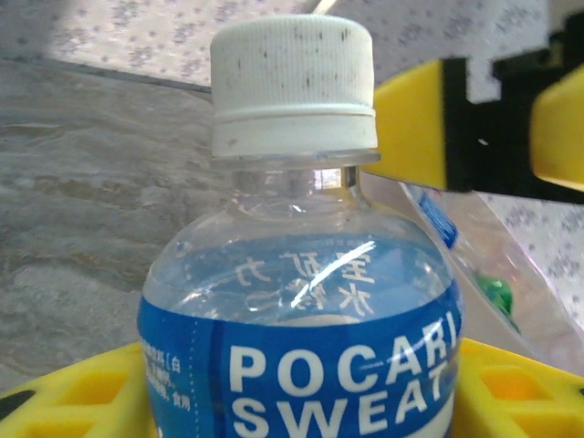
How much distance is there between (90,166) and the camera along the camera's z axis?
44.7 centimetres

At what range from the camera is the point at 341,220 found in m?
0.059

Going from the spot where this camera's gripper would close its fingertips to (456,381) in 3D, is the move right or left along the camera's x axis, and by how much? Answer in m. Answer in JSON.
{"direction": "right", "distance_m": 0.029}

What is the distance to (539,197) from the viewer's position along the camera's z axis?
0.480 ft

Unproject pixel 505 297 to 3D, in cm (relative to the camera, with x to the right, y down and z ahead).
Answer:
(13.2, 4.9, 22.5)

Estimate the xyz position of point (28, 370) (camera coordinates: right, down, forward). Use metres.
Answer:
(-0.216, 0.122, 0.286)

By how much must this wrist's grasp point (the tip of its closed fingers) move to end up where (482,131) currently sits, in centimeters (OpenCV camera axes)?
(8.5, -7.6, 7.3)

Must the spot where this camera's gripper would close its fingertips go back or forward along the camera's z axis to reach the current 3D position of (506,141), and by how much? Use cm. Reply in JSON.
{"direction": "forward", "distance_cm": 6.1}

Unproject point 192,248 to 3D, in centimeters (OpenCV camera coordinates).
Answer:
(-1.8, 0.5, 6.1)

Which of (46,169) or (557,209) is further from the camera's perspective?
(557,209)

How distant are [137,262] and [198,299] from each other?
39.9 cm

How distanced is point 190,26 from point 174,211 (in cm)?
35.2

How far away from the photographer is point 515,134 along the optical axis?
0.150m

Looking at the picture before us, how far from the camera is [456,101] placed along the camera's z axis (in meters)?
0.159

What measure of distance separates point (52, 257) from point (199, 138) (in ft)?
1.165

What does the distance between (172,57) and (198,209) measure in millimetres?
322

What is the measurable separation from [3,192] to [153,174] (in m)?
0.185

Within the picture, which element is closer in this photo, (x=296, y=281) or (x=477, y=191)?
(x=296, y=281)

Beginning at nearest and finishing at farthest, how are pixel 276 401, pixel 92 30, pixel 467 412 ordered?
pixel 276 401 < pixel 467 412 < pixel 92 30

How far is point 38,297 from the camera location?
0.322 metres

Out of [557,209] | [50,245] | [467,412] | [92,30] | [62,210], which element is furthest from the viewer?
[557,209]

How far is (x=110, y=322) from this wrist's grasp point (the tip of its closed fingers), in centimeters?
32.5

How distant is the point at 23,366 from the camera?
28.6cm

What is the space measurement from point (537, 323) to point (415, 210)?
0.221 metres

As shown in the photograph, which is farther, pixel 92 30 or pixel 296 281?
pixel 92 30

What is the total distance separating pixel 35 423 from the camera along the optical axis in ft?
0.189

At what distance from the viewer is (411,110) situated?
15.1 centimetres
